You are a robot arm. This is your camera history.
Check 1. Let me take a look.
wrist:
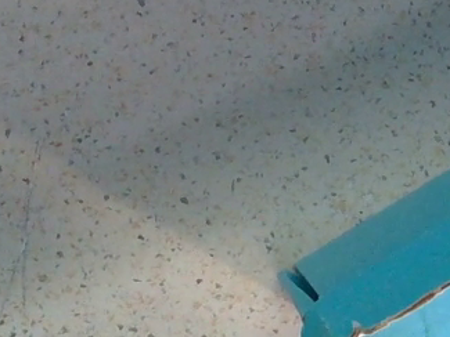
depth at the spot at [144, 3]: 28.5 centimeters.
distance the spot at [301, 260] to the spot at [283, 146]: 5.6 centimeters.
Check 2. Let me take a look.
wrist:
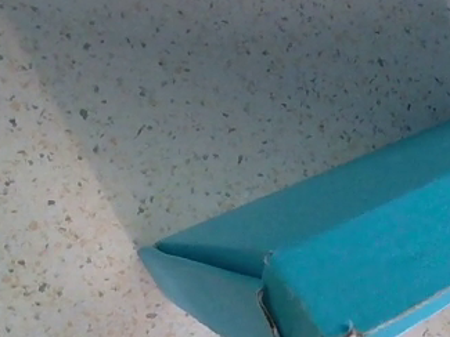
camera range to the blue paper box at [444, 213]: 11.8 centimeters.
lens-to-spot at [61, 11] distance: 23.4 centimeters.
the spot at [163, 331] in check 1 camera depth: 25.9 centimeters.
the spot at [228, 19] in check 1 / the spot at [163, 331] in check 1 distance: 15.9 centimeters.
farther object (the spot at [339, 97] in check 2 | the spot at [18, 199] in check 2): The spot at [339, 97] in check 2.
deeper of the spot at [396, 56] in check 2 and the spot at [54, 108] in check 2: The spot at [396, 56] in check 2.
